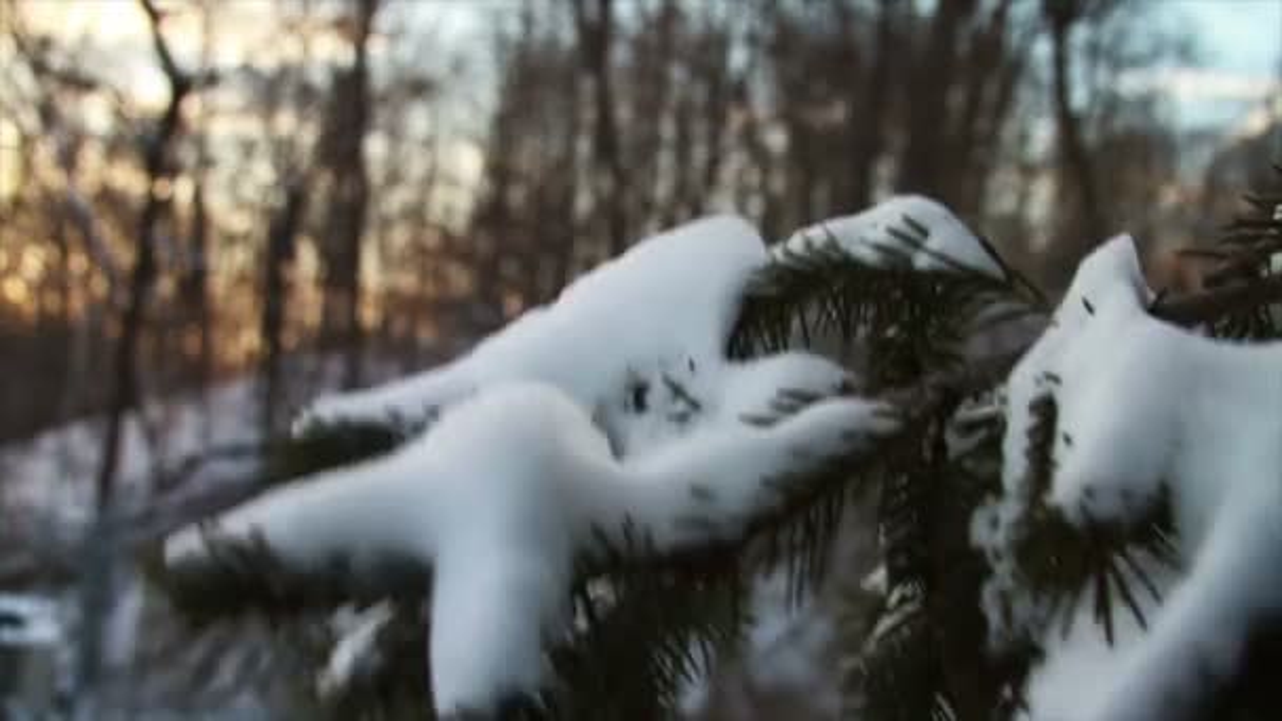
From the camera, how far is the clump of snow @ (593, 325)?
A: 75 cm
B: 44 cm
A
